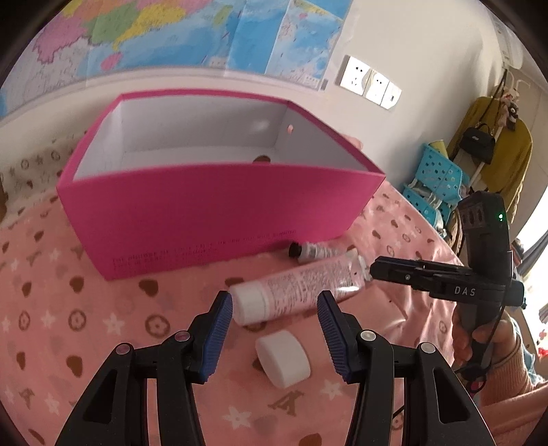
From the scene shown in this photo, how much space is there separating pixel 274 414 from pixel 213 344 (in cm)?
9.4

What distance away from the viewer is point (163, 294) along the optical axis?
15.8cm

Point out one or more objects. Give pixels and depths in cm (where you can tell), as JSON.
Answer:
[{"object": "small black-capped tube", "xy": [316, 252], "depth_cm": 21.4}, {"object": "white cap", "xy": [282, 359], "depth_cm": 12.3}, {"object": "yellow coat", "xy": [496, 151]}, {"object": "pink tube", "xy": [301, 288], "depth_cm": 16.9}, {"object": "wall map", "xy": [171, 31]}, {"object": "pink box", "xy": [219, 209], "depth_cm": 14.7}]

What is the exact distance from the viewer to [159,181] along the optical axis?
0.107 metres

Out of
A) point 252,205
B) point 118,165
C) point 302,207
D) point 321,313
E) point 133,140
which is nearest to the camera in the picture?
point 321,313

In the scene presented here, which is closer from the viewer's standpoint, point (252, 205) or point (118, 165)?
point (252, 205)

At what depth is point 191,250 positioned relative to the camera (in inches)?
6.65

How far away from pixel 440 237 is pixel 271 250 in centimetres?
41.5

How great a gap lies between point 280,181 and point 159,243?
0.103m

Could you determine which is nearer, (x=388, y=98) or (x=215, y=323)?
(x=215, y=323)

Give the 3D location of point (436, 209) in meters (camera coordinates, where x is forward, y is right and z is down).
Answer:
(0.703, 0.691, -0.136)

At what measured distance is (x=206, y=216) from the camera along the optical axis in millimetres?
146

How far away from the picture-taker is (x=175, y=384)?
0.051 m

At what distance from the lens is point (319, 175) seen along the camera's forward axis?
0.530 ft

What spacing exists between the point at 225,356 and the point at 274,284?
6.9 centimetres

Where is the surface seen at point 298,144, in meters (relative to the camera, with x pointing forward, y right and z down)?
(0.326, 0.040, -0.163)

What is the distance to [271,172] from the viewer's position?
140 mm

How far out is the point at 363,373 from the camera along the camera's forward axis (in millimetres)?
60
